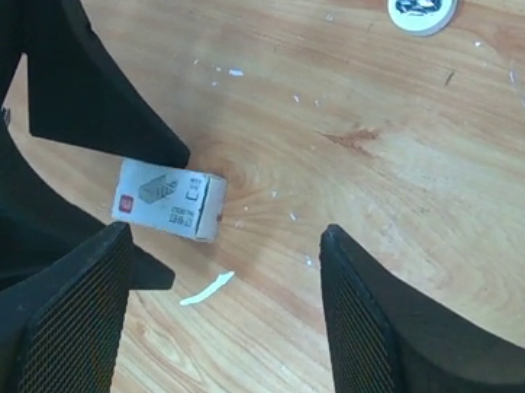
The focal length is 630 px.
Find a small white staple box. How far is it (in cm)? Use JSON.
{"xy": [167, 197], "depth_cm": 30.0}
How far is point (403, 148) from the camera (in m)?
0.260
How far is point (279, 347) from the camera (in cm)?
27.3
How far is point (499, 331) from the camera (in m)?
0.229
